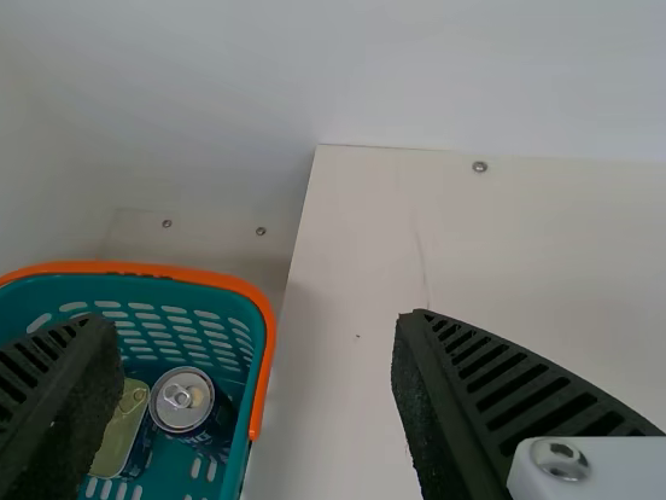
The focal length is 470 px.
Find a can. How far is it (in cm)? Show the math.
Position in the image: (193, 411)
Endpoints: (180, 441), (212, 380)
Apparent span = √((212 − 180)² + (441 − 380)²) = 69 px
Physical span ≈ 5.4 cm
Depth = focal length × physical span ÷ apparent span = 470 × 5.4 ÷ 69 = 36.8 cm
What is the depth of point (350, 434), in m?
0.36
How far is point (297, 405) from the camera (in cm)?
38.1
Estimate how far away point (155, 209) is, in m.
0.68
